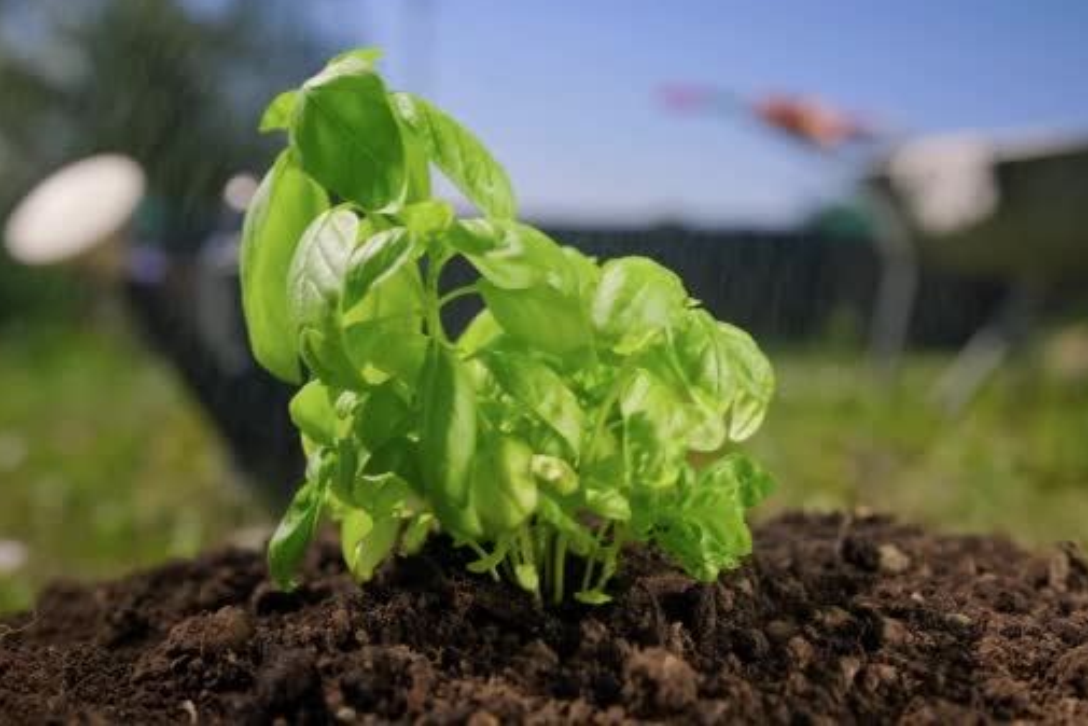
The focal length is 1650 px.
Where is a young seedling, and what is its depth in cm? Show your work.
Location: (500, 391)
Endpoints: (263, 179), (729, 567)
Size in pixels = sqrt((729 - 263)^2 + (567 - 179)^2) = 606 px
Actual size: about 21.6 cm
Distance = focal length * actual size / size in pixels = 1650 * 21.6 / 606 = 58.8 cm
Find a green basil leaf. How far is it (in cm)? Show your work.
Location: (274, 261)
Endpoints: (268, 371), (285, 154)
Size in pixels = sqrt((285 - 268)^2 + (371 - 154)^2) = 218 px
Actual size: about 7.8 cm
Distance = focal length * actual size / size in pixels = 1650 * 7.8 / 218 = 59.0 cm
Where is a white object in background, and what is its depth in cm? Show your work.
Location: (76, 212)
Endpoints: (9, 253), (143, 171)
Size in pixels = sqrt((143 - 9)^2 + (253 - 171)^2) = 157 px
Actual size: about 12.3 cm
Distance = focal length * actual size / size in pixels = 1650 * 12.3 / 157 = 129.3 cm
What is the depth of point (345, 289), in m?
0.56
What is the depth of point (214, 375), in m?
1.21
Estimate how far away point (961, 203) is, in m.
1.62
